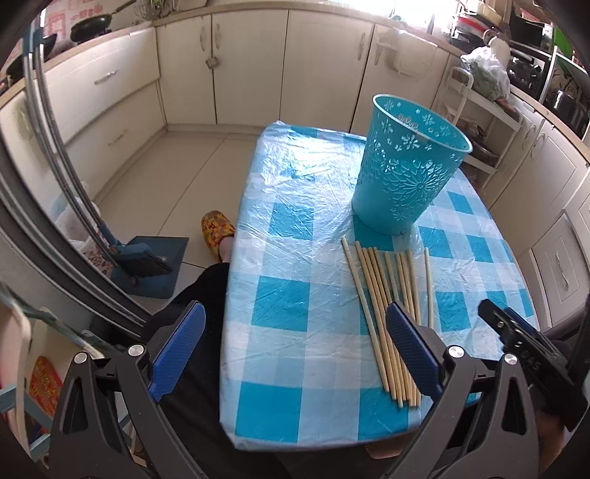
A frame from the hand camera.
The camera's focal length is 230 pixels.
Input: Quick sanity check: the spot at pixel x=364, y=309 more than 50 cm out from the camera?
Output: No.
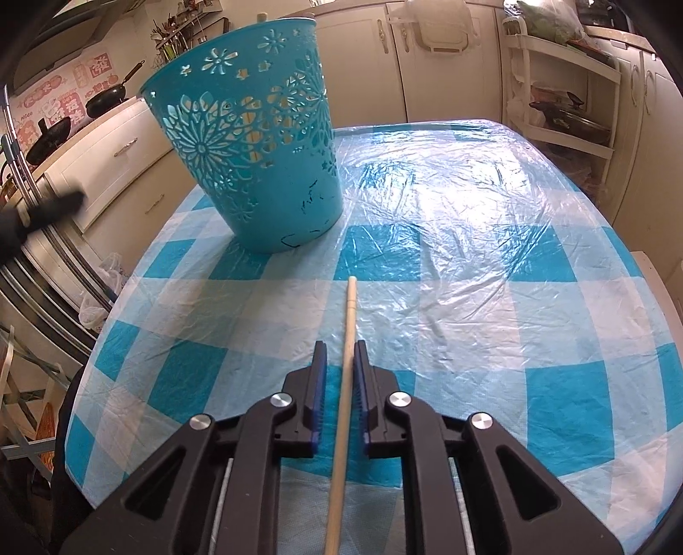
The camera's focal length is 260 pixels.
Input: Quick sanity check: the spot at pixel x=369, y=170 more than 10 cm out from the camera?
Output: Yes.
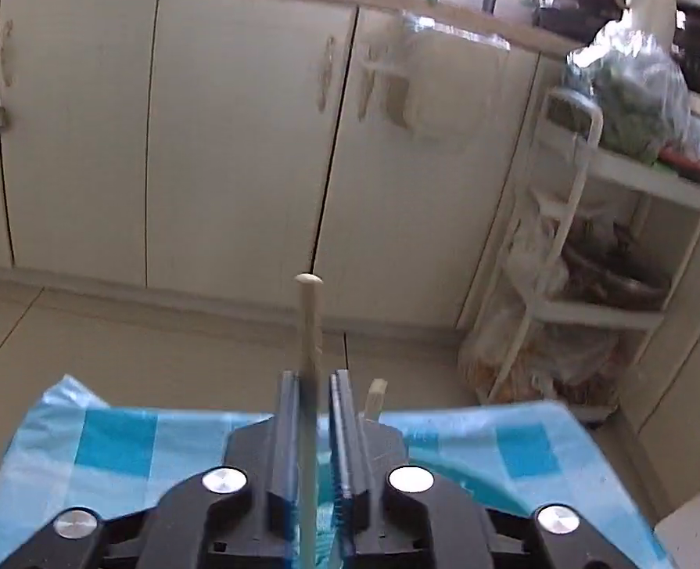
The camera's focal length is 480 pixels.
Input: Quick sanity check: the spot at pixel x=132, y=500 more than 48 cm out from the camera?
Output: No.
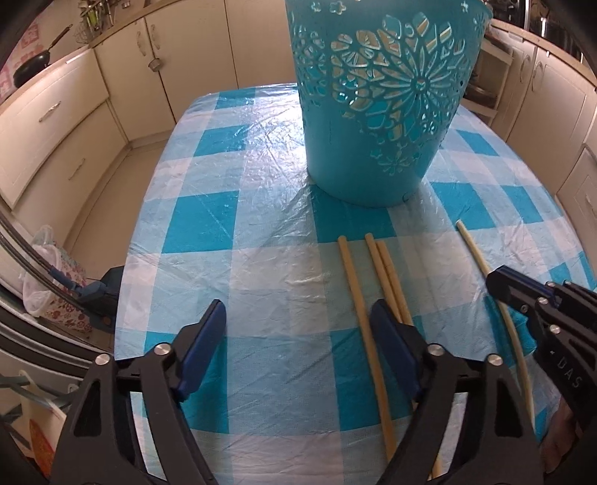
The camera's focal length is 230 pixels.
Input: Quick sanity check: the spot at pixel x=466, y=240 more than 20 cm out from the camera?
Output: No.
